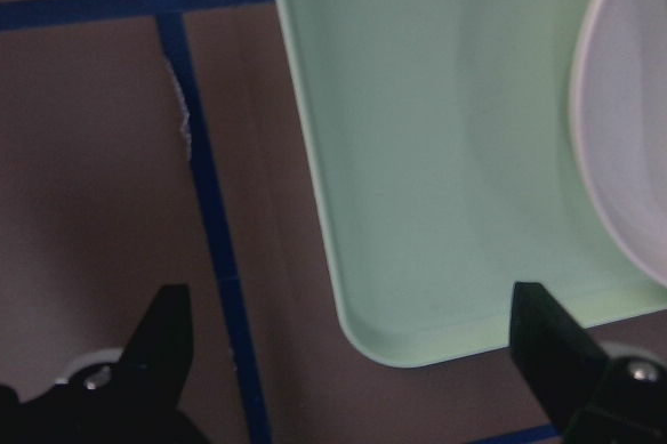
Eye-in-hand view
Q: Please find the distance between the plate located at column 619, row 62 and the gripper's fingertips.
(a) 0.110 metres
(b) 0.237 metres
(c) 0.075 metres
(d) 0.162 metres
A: d
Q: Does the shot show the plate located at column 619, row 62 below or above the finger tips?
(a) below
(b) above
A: b
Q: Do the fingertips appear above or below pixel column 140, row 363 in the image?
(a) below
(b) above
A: b
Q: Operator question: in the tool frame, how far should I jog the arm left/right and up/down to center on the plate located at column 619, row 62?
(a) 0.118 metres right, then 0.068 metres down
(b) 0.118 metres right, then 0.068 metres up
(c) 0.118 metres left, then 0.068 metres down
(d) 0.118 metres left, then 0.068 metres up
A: b
